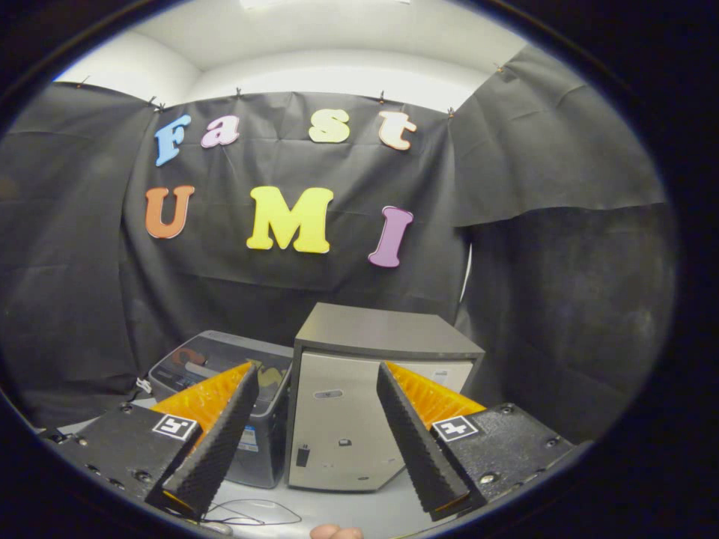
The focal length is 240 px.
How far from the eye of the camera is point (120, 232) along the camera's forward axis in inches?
32.31

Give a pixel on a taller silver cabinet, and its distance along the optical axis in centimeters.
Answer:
[346, 419], 44.1 centimeters

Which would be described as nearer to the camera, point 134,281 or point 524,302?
point 524,302

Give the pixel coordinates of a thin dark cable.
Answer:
(256, 515)

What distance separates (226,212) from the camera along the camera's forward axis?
937 millimetres

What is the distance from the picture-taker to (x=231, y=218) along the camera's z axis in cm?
94.2

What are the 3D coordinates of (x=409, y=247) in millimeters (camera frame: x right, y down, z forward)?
(211, -106, 998)

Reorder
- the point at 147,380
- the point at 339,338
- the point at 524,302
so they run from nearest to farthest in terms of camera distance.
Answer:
the point at 339,338, the point at 524,302, the point at 147,380

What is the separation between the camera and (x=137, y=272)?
905 millimetres

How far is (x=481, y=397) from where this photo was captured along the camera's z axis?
68.9 cm

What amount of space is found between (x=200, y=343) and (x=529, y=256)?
1.127m

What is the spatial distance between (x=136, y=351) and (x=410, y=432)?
1608 millimetres

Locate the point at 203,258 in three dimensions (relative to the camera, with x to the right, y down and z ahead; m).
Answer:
(-0.720, -0.062, 0.952)

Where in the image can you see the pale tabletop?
(353,513)

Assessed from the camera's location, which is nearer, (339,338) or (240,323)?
(339,338)

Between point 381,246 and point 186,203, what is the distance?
3.175 ft

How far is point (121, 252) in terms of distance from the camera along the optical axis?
82.9 cm

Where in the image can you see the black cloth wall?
(61, 247)

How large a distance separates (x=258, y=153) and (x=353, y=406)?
45.83 inches

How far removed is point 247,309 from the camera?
99.4 centimetres

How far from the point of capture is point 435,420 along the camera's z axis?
0.080 meters
